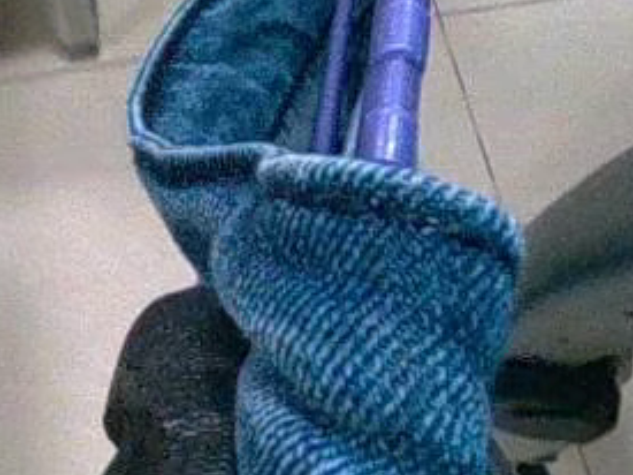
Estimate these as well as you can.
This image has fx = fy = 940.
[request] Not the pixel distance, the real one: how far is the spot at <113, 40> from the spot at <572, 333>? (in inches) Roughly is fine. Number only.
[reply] 28
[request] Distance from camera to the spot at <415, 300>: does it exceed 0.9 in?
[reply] Yes
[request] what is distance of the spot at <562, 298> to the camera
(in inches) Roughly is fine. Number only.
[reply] 19
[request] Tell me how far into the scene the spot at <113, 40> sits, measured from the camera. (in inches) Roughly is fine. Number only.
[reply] 41
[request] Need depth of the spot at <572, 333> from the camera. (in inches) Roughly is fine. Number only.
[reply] 19
